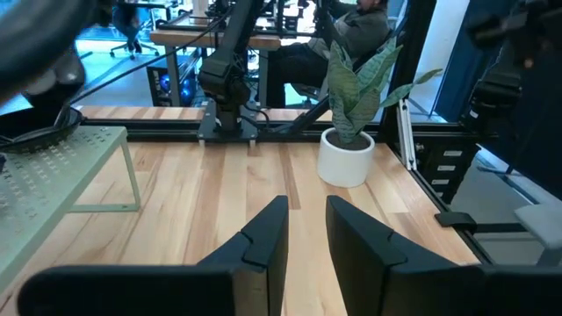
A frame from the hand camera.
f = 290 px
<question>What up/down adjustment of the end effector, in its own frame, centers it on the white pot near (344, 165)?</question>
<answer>11.8 centimeters down</answer>
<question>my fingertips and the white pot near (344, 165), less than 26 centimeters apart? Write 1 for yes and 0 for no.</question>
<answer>0</answer>
